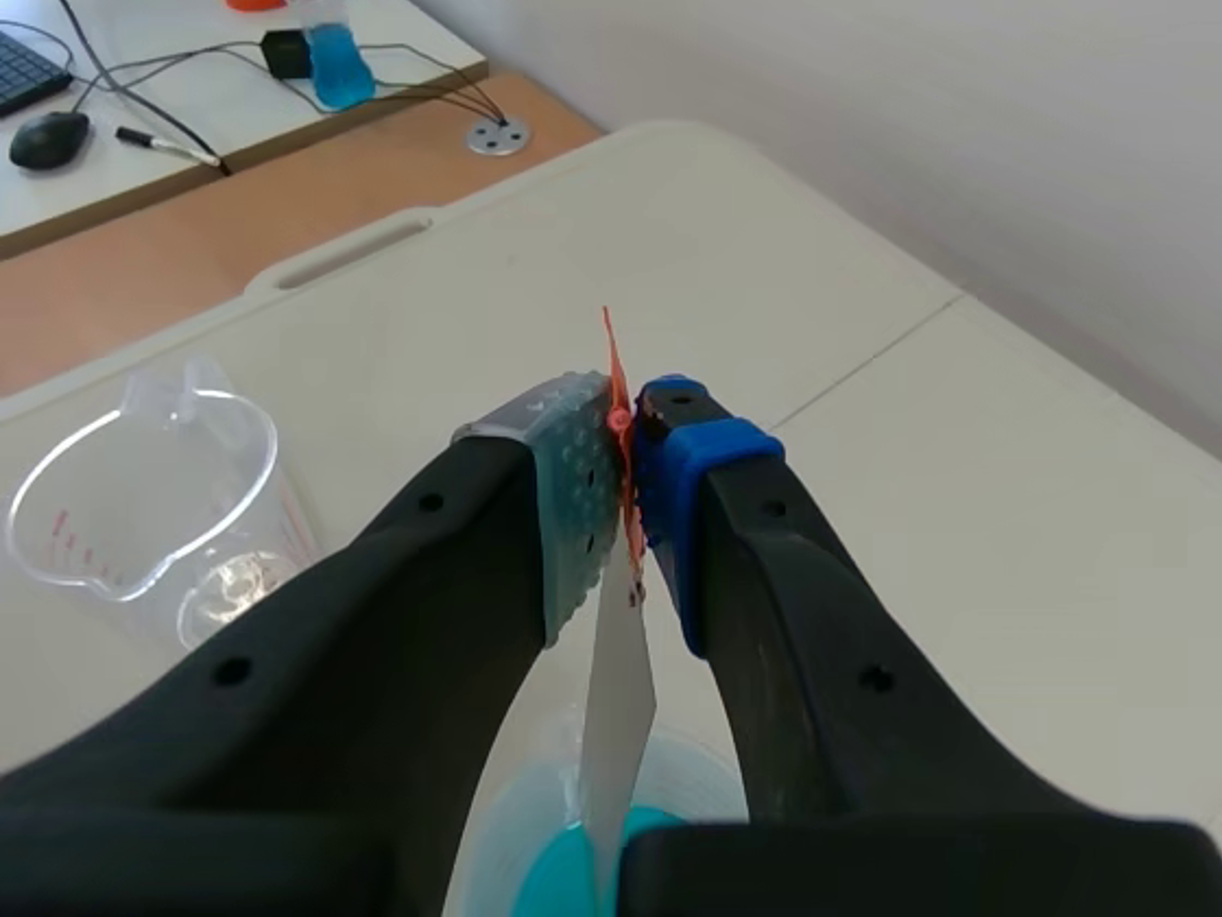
Scanning the image like a line of English text, which would you come to first, the mouse or the blue solution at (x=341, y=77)? -> the mouse
If the blue solution is pushed straight away from the mouse, which way does the blue solution slide in the image, left or right? -> right
